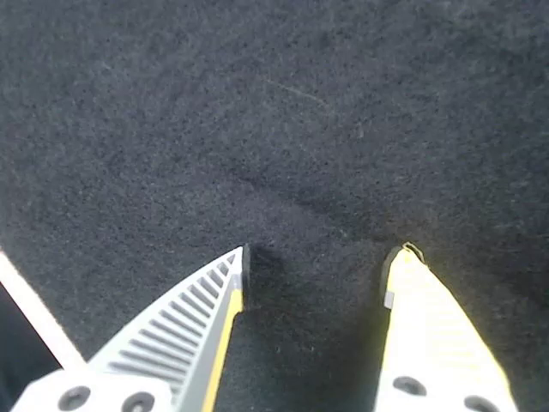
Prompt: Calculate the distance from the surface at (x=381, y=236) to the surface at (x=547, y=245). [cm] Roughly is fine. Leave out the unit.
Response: 5

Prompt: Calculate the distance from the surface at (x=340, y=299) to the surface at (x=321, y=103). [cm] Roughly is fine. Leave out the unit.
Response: 6

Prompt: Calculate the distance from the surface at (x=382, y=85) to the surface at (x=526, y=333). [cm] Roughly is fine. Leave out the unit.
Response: 8

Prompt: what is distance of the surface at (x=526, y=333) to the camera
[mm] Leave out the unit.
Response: 116

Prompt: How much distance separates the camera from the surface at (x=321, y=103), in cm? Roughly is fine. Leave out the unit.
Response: 11

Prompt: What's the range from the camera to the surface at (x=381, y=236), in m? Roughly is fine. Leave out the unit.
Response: 0.12

